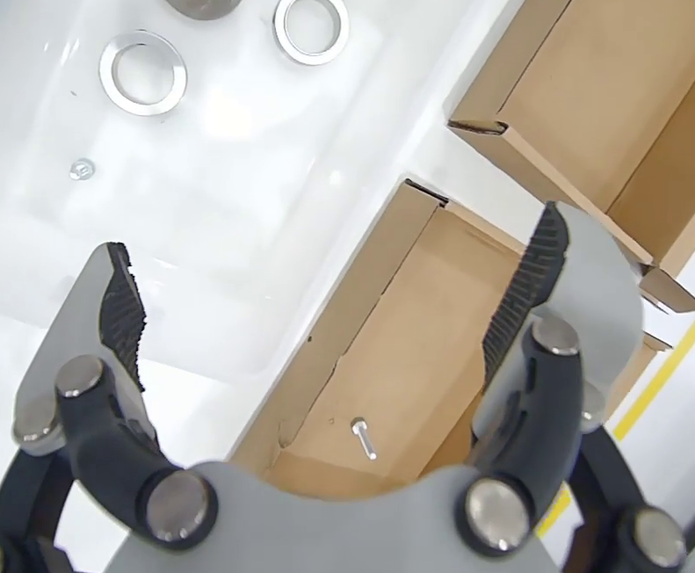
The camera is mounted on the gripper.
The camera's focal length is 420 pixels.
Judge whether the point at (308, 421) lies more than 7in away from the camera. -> Yes.
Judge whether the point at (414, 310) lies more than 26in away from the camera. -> No.
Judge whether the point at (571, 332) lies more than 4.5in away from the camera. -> No.
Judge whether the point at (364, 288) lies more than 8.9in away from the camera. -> Yes.
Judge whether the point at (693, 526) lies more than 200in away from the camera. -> No.
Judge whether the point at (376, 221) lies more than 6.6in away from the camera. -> Yes.
